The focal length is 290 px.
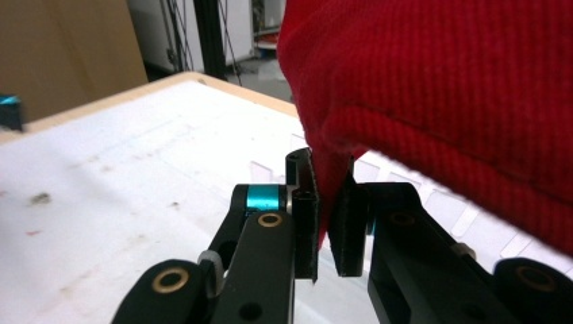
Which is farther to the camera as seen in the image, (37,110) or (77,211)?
(37,110)

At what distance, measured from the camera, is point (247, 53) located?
2.416 metres

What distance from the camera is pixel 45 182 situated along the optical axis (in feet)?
1.175

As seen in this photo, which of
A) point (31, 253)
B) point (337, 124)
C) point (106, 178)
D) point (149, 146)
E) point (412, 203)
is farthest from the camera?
point (149, 146)

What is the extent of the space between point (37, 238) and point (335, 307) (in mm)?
295

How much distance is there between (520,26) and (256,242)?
0.060m

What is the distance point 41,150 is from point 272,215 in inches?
19.06

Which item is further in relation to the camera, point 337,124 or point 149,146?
point 149,146

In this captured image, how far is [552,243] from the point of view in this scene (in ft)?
0.145

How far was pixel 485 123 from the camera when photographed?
0.044m

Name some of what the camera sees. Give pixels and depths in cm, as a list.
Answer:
- red knit (439, 101): 4.7 cm

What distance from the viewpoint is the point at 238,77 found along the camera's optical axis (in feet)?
6.637

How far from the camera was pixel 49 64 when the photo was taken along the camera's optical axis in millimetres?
1480

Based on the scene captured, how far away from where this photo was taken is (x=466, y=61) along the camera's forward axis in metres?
0.045

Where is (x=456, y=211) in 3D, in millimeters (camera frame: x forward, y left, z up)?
(245, -142, -42)

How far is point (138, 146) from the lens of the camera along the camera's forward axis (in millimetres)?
421

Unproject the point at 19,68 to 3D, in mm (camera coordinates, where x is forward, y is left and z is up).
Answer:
(1410, 1285, 452)

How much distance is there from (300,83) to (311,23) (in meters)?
0.016
